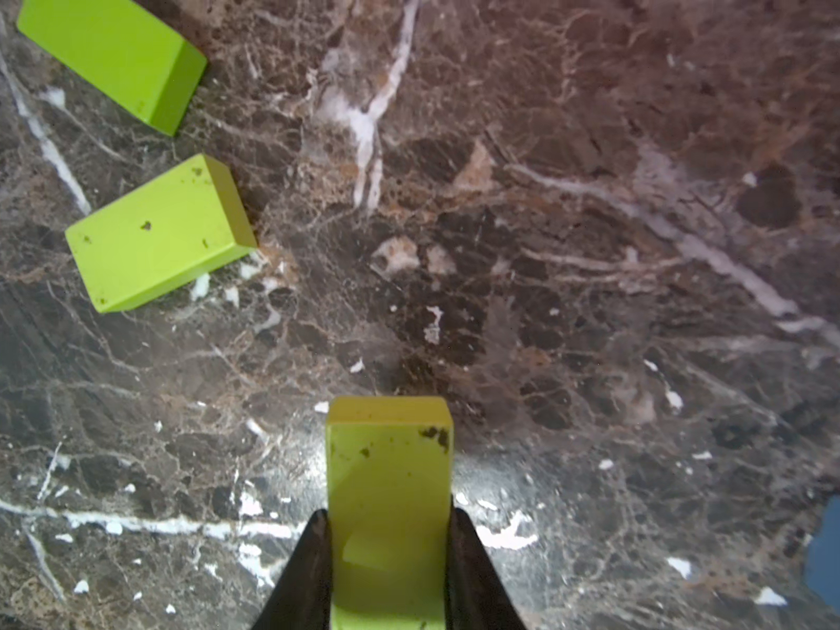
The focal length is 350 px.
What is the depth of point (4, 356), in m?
0.15
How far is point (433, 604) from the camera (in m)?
0.09
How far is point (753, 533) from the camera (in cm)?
11.5
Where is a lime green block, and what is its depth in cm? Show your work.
Pixel: (176, 228)
Endpoints: (80, 272), (238, 197)
Span in the image = √((238 − 80)² + (272 − 197)²) = 175 px
Real span ≈ 6.3 cm
Depth = focal length × real span / span in the image = 350 × 6.3 / 175 = 12.6 cm
